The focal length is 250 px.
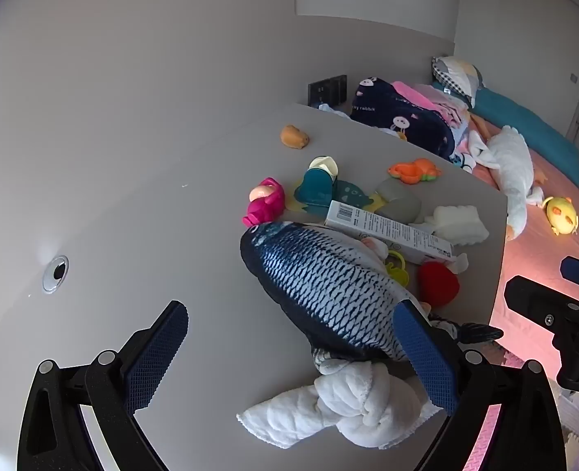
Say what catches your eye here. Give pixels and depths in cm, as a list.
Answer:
- grey table (127, 207): 32.1 cm
- long white cardboard box (389, 228): 23.5 cm
- knotted white cloth (352, 408): 13.3 cm
- blue plush fish (324, 289): 17.2 cm

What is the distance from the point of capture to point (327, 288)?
0.171m

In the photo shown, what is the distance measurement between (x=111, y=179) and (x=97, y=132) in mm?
78

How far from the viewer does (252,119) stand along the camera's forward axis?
1.537 ft

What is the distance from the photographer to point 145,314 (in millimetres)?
218

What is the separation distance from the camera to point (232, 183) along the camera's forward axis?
1.121 feet

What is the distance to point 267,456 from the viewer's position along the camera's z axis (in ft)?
0.456

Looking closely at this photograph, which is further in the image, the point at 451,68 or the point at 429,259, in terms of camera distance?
the point at 451,68

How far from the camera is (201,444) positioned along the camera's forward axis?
0.467 feet

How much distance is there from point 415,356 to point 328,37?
26.31 inches

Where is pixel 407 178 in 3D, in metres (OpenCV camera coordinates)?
(0.166, -0.080, 0.324)

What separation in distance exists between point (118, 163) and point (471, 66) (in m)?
2.222

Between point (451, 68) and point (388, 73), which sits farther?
point (451, 68)

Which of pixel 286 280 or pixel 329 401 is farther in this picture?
pixel 286 280

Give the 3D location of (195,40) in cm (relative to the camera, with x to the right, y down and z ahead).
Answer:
(-14.5, -30.2, 28.5)

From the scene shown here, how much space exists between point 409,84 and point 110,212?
1386 mm

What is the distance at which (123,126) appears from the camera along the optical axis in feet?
0.925

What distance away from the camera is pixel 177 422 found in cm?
15.3
